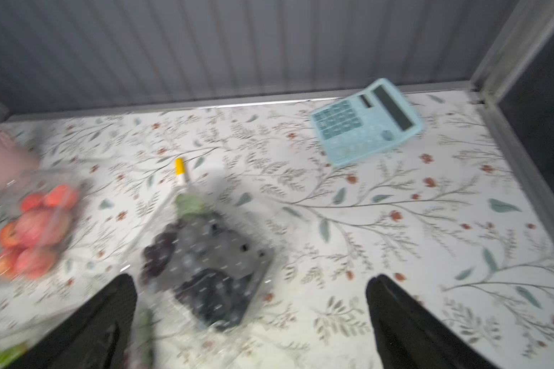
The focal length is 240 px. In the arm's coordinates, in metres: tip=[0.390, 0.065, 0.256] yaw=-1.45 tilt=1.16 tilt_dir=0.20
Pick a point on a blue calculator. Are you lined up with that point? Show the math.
Blue calculator: at (361, 126)
Where the gripper would land if lowered straight down: (290, 339)
Error right in the image ≈ 0.145 m
Error up in the image ≈ 0.273 m
Image right, in the arm's axes = (cos(yaw), sin(yaw)) = (cos(-1.45), sin(-1.45)) = (0.121, -0.993)
Image up, in the arm's axes = (-sin(yaw), cos(yaw)) = (0.993, 0.121)
Move = error right × image right + error up × image up = 0.145 × (0.121, -0.993) + 0.273 × (0.993, 0.121) = (0.289, -0.111) m
Goal = tip + move = (0.390, 0.065) + (0.289, -0.111) = (0.679, -0.046) m
Length of the move = √(0.289² + (-0.111)²) = 0.310 m
Lined up (within 0.02 m)? 0.310 ≥ 0.02, so no
